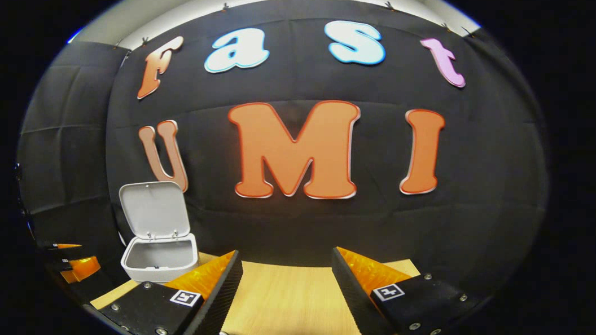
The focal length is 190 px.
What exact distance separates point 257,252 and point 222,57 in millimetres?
857

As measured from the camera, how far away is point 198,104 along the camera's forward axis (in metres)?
0.536

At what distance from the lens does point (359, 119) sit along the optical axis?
1.692 feet

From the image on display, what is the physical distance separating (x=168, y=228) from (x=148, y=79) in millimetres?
744

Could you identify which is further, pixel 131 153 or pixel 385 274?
pixel 131 153

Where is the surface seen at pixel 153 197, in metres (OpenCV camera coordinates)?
(-0.392, 0.091, 0.379)

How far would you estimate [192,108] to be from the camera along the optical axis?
53.9cm

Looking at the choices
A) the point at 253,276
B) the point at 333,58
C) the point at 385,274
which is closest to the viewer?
the point at 385,274

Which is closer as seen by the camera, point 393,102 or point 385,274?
point 385,274

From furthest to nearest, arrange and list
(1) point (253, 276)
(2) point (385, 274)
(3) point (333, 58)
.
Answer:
(1) point (253, 276), (3) point (333, 58), (2) point (385, 274)

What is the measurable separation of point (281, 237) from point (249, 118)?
480mm

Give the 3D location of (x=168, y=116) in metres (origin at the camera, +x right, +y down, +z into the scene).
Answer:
(-0.492, -0.232, 0.549)

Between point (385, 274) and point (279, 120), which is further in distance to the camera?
point (279, 120)

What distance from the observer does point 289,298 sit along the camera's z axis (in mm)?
493

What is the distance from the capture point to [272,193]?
57.6 centimetres

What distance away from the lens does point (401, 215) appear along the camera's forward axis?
1.886ft

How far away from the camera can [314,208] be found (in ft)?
1.900

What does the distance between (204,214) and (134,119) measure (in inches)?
24.03

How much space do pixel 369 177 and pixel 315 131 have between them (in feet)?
0.774

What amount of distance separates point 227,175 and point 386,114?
0.568 m

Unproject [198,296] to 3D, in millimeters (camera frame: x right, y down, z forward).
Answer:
(-50, 77, 61)

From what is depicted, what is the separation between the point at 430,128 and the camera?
503mm

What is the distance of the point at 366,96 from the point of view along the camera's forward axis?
1.651 ft
